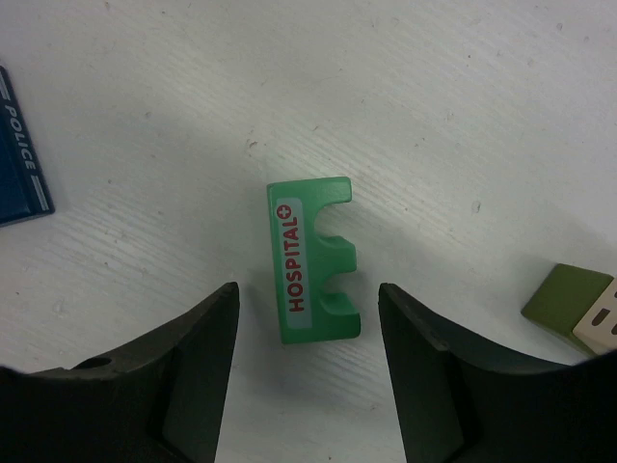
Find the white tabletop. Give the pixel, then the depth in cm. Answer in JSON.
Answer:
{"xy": [464, 97], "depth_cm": 15.6}

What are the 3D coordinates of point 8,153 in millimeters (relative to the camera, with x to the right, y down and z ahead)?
(-112, -30, 136)

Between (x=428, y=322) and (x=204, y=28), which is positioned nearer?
(x=428, y=322)

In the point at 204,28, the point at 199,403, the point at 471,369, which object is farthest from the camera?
the point at 204,28

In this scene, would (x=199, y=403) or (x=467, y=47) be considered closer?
(x=199, y=403)

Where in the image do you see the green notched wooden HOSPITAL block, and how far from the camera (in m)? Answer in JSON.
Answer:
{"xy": [309, 259], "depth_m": 0.133}

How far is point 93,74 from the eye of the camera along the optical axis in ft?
0.481

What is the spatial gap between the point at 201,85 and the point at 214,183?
1.54 inches

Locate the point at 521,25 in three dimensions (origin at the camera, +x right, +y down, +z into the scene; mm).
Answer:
(85, -88, 155)

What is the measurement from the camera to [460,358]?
2.89 inches

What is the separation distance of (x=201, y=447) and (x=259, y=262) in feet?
0.249

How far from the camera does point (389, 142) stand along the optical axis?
0.513 feet

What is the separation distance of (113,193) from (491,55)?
16.4 cm

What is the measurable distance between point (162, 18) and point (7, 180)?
0.084 meters

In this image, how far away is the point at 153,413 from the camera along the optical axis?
67 mm

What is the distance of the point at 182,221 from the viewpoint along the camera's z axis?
0.154 m

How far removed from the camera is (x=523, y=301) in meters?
0.167

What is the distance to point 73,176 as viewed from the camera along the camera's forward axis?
5.89 inches

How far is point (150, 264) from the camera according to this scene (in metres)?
0.155
